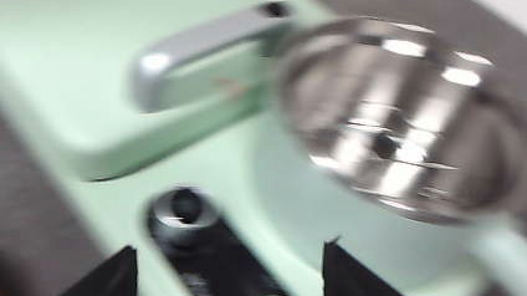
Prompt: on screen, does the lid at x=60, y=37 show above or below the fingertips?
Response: above

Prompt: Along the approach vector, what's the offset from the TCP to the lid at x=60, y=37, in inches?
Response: 11.1 inches

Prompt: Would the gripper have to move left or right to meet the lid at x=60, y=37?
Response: left

